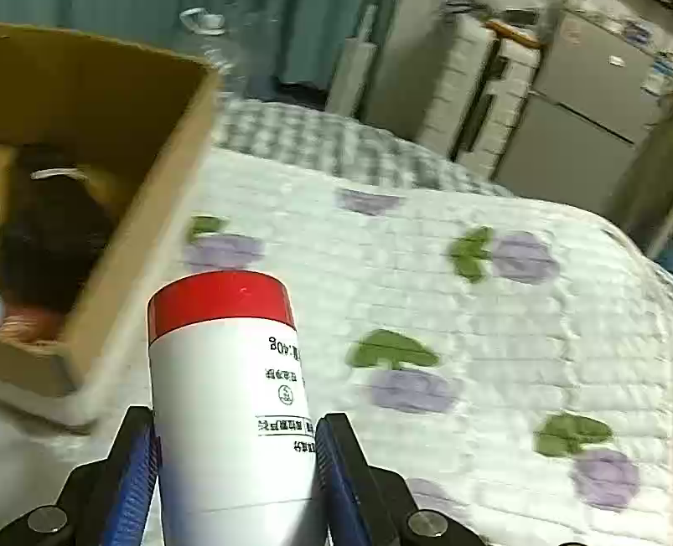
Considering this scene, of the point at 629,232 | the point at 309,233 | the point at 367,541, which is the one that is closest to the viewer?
the point at 367,541

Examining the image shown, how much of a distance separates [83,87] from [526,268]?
0.986 feet

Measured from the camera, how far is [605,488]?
0.223 m

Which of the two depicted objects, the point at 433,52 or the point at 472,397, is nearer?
the point at 472,397

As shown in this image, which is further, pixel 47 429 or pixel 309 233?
pixel 309 233

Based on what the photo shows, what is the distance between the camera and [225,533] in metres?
0.086

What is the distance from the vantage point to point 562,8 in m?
1.327

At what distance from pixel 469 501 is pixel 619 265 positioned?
204 mm

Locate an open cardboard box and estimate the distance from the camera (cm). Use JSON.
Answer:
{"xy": [105, 297], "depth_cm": 18.2}

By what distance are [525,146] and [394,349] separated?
1485mm

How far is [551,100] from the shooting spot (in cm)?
146.5

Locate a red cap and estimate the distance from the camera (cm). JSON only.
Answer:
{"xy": [221, 301], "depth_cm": 10.0}

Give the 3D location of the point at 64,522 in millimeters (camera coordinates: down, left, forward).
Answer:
(41, 42, 68)

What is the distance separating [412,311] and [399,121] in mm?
1902

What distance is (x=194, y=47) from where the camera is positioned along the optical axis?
1.420 m

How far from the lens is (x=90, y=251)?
0.720 ft

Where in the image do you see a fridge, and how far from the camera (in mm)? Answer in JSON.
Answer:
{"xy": [582, 105], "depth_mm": 1445}

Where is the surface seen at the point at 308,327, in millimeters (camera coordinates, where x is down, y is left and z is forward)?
(31, 16, 294)

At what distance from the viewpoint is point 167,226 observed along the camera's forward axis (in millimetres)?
247

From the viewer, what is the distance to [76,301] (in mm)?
249
